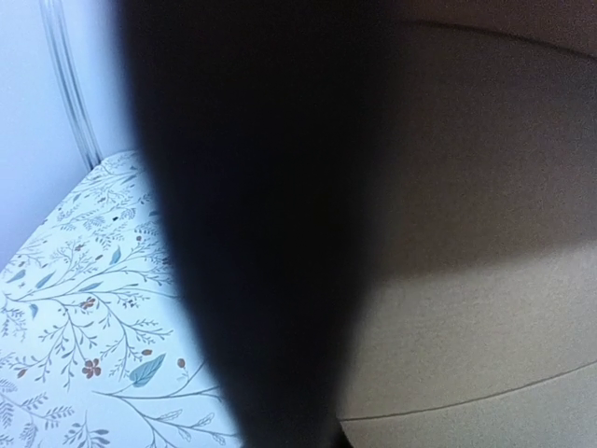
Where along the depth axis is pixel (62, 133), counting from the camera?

486 mm

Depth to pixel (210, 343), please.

209 mm

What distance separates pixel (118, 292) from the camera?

255 mm

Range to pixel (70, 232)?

347 mm

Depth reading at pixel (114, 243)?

318 mm

